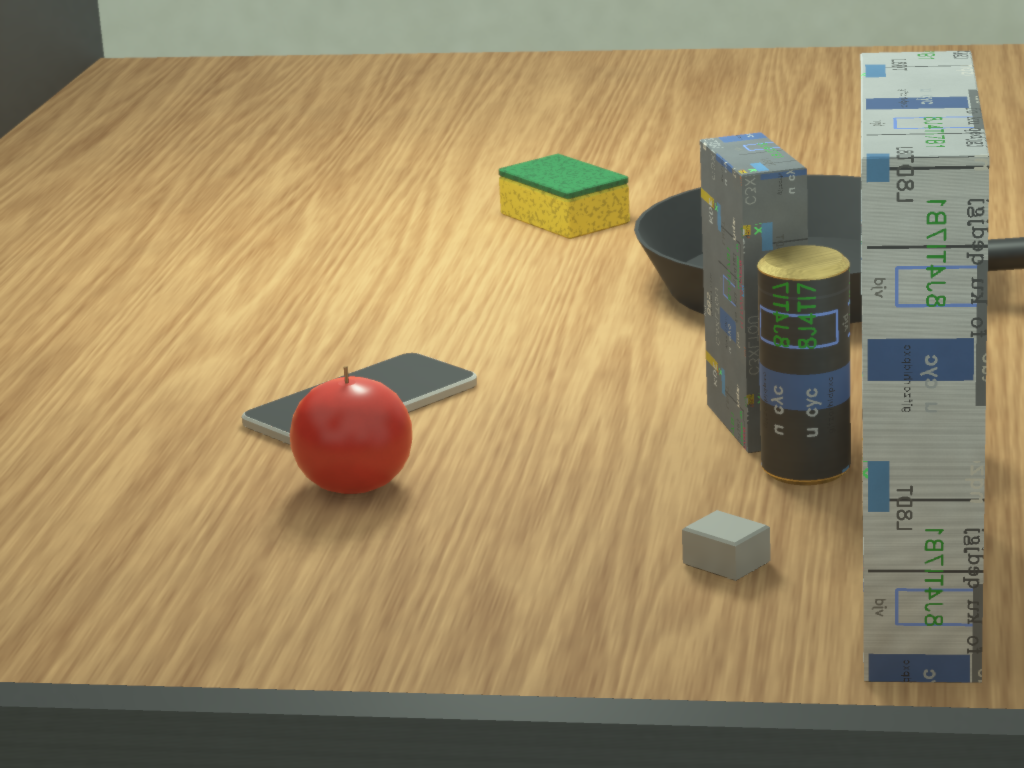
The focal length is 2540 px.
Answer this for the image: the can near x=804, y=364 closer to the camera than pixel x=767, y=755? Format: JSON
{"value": false}
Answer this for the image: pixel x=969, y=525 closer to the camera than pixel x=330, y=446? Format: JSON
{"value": true}
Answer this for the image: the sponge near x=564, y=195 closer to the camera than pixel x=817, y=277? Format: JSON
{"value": false}
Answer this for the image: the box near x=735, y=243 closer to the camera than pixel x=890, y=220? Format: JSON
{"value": false}
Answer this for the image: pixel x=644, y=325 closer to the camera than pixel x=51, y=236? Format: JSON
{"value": true}
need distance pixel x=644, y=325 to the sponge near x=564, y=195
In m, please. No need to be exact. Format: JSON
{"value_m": 0.2}
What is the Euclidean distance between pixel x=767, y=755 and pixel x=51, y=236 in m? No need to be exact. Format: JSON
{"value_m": 1.2}
